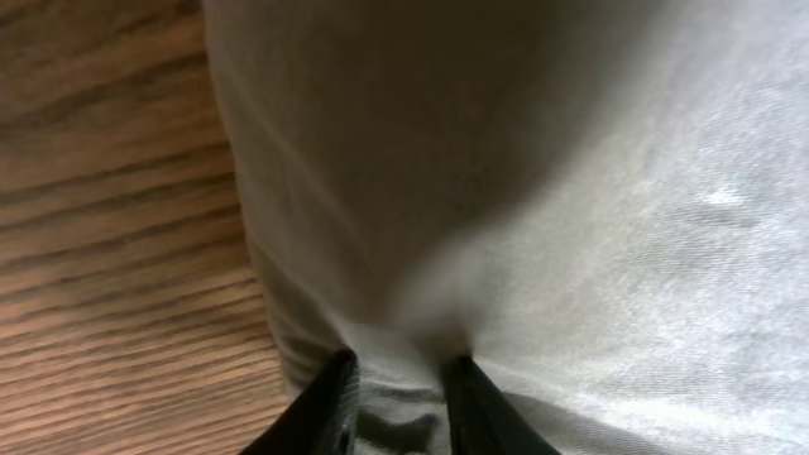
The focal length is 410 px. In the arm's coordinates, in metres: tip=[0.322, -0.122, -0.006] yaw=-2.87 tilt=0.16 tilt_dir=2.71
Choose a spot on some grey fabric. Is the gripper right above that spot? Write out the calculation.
Grey fabric: at (523, 159)
Where the gripper would land: (400, 367)
Error right in the image ~ 0.022 m
Error up in the image ~ 0.051 m
Image right, in the arm's axes = (cos(yaw), sin(yaw)) = (cos(-2.87), sin(-2.87)) = (-0.963, -0.268)
Image up, in the arm's axes = (-sin(yaw), cos(yaw)) = (0.268, -0.963)
Move = error right * image right + error up * image up = 0.022 * (-0.963, -0.268) + 0.051 * (0.268, -0.963) = (-0.008, -0.055) m
New position = tip + move = (0.322, -0.122) + (-0.008, -0.055) = (0.314, -0.177) m
Distance to move = sqrt((-0.008)**2 + (-0.055)**2) = 0.056 m
Lined up (within 0.02 m)? 0.056 >= 0.02, so no
